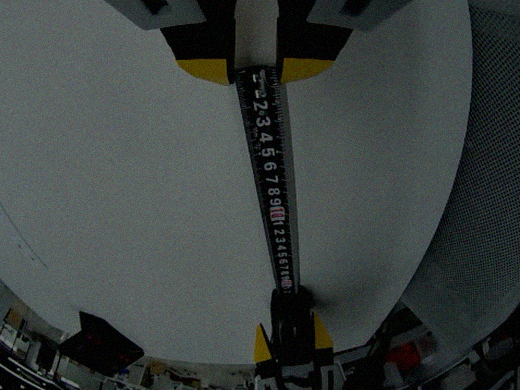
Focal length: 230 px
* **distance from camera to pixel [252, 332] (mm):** 334
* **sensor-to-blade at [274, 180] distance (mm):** 157
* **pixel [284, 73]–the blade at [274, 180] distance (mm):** 79
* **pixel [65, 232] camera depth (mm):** 186
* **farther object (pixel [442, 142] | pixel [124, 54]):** pixel [442, 142]
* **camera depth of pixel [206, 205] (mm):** 175
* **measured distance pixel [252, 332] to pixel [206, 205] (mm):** 274
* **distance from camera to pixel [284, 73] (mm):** 90
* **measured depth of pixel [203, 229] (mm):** 189
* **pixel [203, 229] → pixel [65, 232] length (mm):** 166
